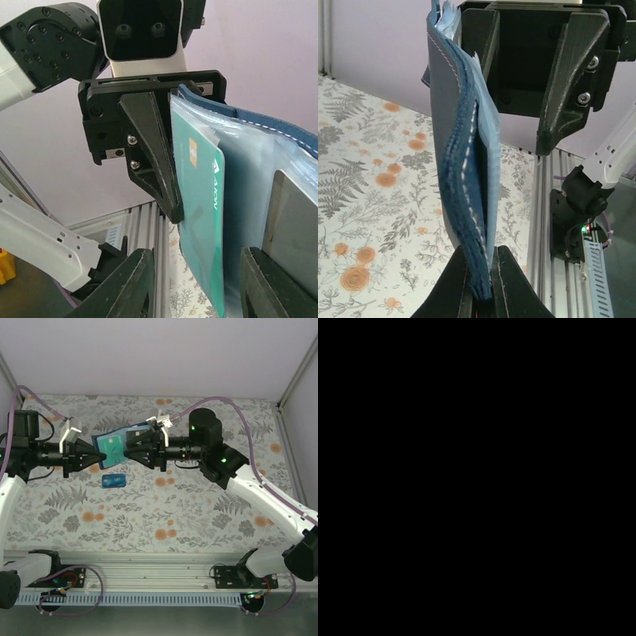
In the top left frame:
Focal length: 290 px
Prompt: In the camera on the hand, the dark card at [310, 258] is how much up or down from the gripper center line? I need it in millimeters. Digits only. Positive means down.
Response: -23

Prompt: Determine, in the wrist camera frame, whether the TCP must shift up or down to point straight at the teal-green card at [200, 192].
Response: up

Prompt: Do you need to move left to be aligned with the dark card at [310, 258]?
Response: No.

Prompt: What forward distance along the gripper's pointing direction separates the fingertips from the teal-green card at [200, 192]? I need it in millimeters. Digits only.
Response: 22

